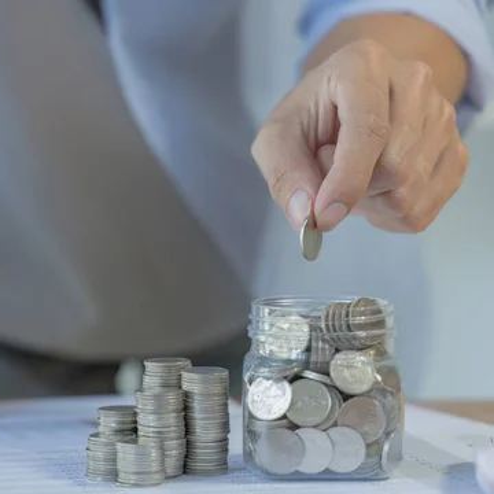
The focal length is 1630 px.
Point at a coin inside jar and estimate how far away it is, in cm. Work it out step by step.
Location: (364, 417)
Opposite edges: (345, 404), (384, 431)
Size in pixels = √((384 − 345)² + (431 − 404)²) = 47 px
Actual size ≈ 2.3 cm
Depth = focal length × actual size ÷ size in pixels = 1630 × 2.3 ÷ 47 = 79.8 cm
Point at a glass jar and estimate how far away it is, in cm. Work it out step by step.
Location: (321, 390)
Opposite edges: (317, 298), (327, 479)
Size in pixels = √((327 − 317)² + (479 − 298)²) = 181 px
Actual size ≈ 8.7 cm
Depth = focal length × actual size ÷ size in pixels = 1630 × 8.7 ÷ 181 = 78.3 cm
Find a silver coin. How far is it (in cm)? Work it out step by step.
Location: (279, 452)
Opposite edges: (254, 449), (303, 453)
Size in pixels = √((303 − 254)² + (453 − 449)²) = 49 px
Actual size ≈ 2.4 cm
Depth = focal length × actual size ÷ size in pixels = 1630 × 2.4 ÷ 49 = 79.8 cm
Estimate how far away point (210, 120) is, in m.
1.17
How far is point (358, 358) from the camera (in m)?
0.78
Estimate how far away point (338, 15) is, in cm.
99.1
